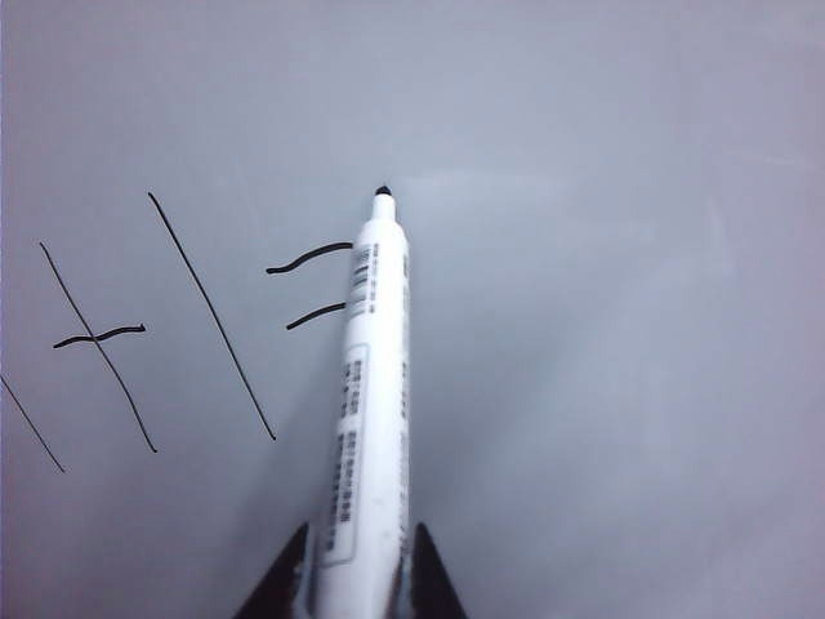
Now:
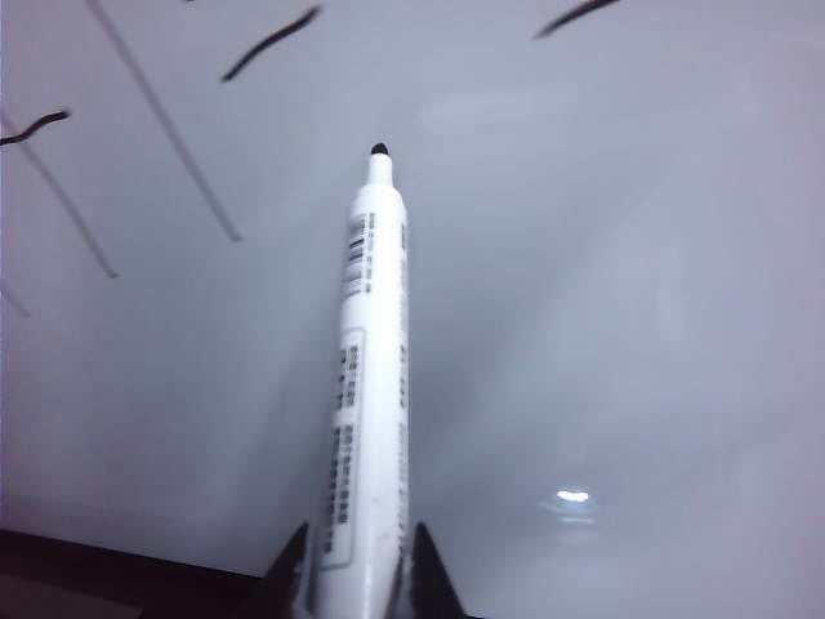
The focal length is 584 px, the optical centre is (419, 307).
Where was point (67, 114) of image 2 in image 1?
[144, 328]
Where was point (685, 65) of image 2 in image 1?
[654, 373]
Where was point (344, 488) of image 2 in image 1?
moved
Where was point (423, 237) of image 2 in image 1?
[439, 459]
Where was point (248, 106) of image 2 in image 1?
[303, 347]
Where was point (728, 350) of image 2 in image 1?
[697, 578]
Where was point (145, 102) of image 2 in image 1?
[214, 332]
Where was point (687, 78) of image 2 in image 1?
[656, 381]
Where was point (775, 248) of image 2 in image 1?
[731, 506]
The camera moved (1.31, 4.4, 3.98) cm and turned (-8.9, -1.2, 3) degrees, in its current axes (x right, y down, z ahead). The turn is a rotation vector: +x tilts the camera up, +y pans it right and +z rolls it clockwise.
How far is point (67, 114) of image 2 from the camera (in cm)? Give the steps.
Same point in image 1: (144, 328)
Lens distortion: small
Corrected for the turn = (144, 328) rotated by (8.9, 1.2, -3) degrees = (157, 251)
Shift in y = 251 - 114 = 137 px
Pixels from centre = 251 - 307 = -56 px
Depth = (focal length × move down - pixels from centre × move ahead) / shift = (584 × 4.4 - (-56) × 3.98) / 137 = (2569.6 - (-222.88)) / 137 = 2792.48 / 137 = 20.4 cm
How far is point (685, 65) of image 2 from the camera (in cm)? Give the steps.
Same point in image 1: (654, 373)
Lens distortion: small
Corrected for the turn = (654, 373) rotated by (8.9, 1.2, -3) degrees = (668, 269)
Shift in y = 269 - 65 = 204 px
Pixels from centre = 269 - 307 = -38 px
Depth = (focal length × move down - pixels from centre × move ahead) / shift = (584 × 4.4 - (-38) × 3.98) / 204 = (2569.6 - (-151.24)) / 204 = 2720.84 / 204 = 13.3 cm
